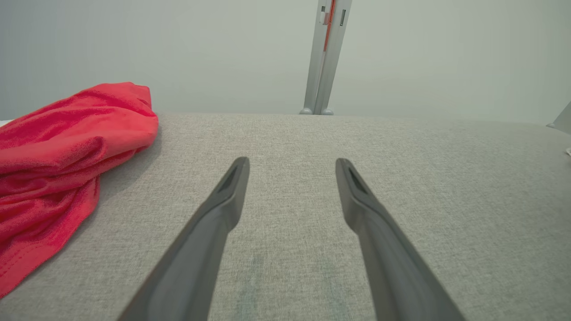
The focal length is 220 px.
- Give me the depth of the spot at pixel (53, 125). Use a full sentence.
- The photo places the spot at pixel (53, 125) at a depth of 8.9 inches.
- Tell me the distance from the camera to the spot at pixel (452, 182). Use a full sentence.
- From where the picture was taken, the spot at pixel (452, 182) is about 8.9 inches away.
- Estimate the distance between the camera and the spot at pixel (73, 105). Use a full sentence.
- The range from the camera to the spot at pixel (73, 105) is 9.6 inches.
- Tell me how far into the scene the spot at pixel (337, 113) sits, measured from the camera. Use a full sentence.
- The range from the camera to the spot at pixel (337, 113) is 26.7 inches.
- Which is nearer to the camera, would you say: the spot at pixel (224, 166) or the spot at pixel (102, 134)? Use a full sentence.
- Weighing the spot at pixel (224, 166) against the spot at pixel (102, 134) for camera distance, the nearer is the spot at pixel (102, 134).
- For this image, is the spot at pixel (324, 163) less than 5 inches away from the camera?
- nope
